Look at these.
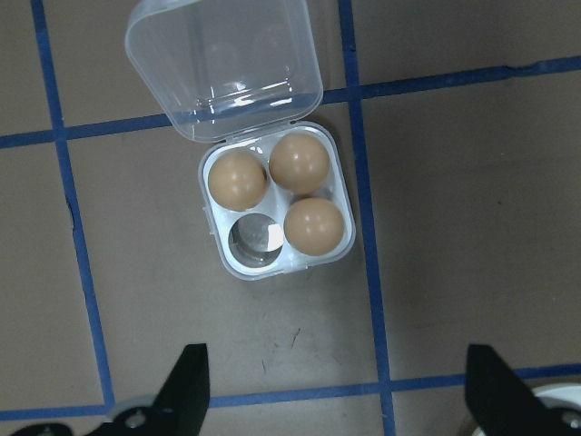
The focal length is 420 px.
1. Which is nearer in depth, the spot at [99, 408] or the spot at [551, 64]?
The spot at [551, 64].
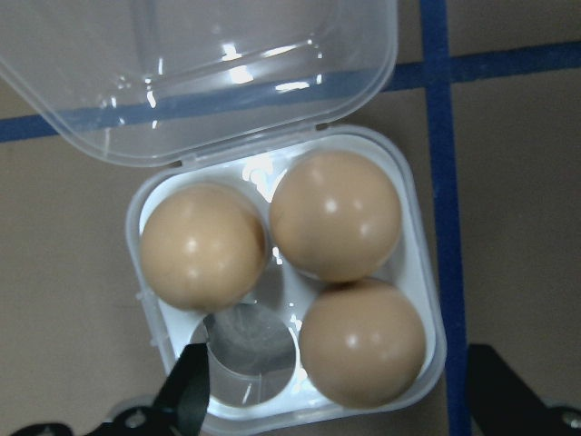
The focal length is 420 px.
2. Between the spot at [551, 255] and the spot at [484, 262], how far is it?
27 mm.
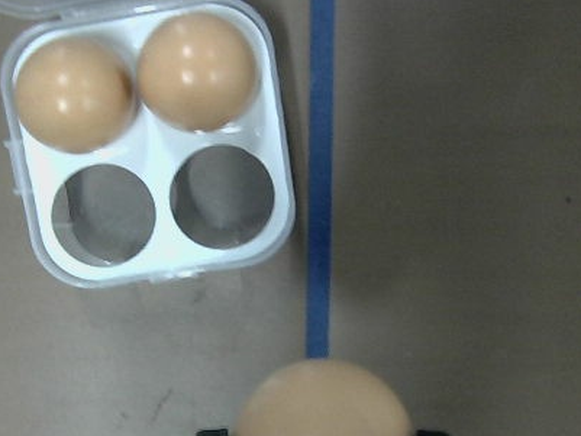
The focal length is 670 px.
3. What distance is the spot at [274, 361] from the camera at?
290 mm.
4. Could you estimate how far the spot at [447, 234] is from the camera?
284 mm.
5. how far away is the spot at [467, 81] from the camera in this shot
277 mm.
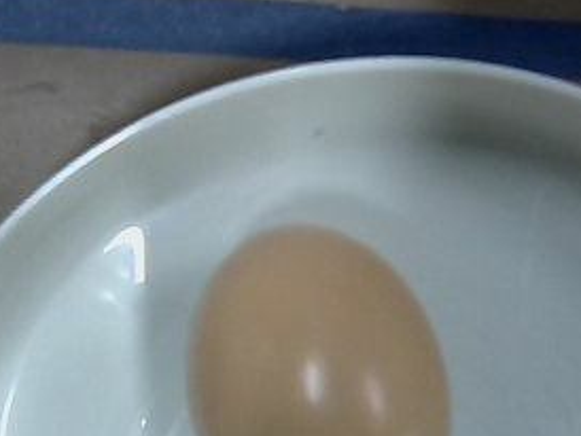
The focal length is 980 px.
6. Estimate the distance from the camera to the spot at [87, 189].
170 mm.
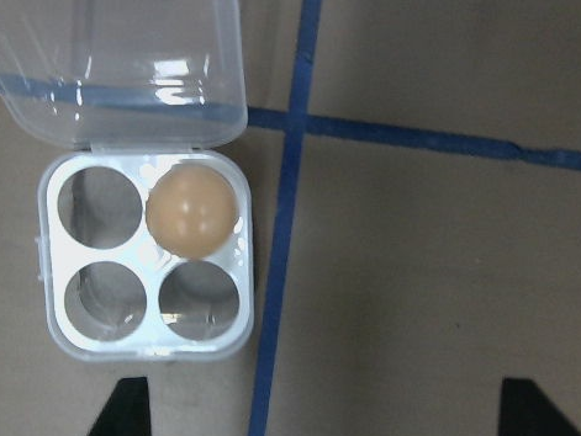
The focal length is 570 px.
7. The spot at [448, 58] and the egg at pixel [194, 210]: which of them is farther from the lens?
The spot at [448, 58].
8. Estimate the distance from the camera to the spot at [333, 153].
301 mm.
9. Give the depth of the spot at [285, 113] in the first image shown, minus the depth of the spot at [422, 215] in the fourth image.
144 mm.
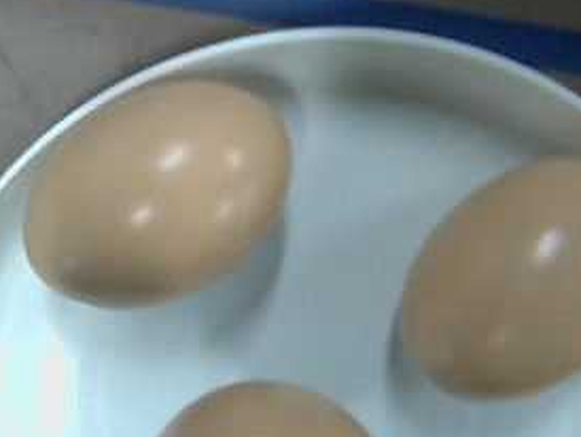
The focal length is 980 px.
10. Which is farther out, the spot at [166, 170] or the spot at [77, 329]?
The spot at [77, 329].
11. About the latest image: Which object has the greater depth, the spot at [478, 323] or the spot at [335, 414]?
The spot at [478, 323].
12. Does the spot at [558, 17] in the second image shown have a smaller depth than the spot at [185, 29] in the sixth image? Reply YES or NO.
YES.
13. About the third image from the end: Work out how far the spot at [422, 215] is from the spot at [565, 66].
36 mm.
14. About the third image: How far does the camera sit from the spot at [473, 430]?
293 mm.
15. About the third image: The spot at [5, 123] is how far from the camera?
280 mm.
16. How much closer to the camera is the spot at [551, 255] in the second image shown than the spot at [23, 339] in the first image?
190 mm.
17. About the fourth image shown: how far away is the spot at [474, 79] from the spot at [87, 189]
67 mm.
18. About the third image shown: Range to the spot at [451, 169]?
281 mm.
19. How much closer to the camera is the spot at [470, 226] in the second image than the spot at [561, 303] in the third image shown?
115 mm.
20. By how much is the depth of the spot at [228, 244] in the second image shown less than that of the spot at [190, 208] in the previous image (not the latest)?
121 mm.
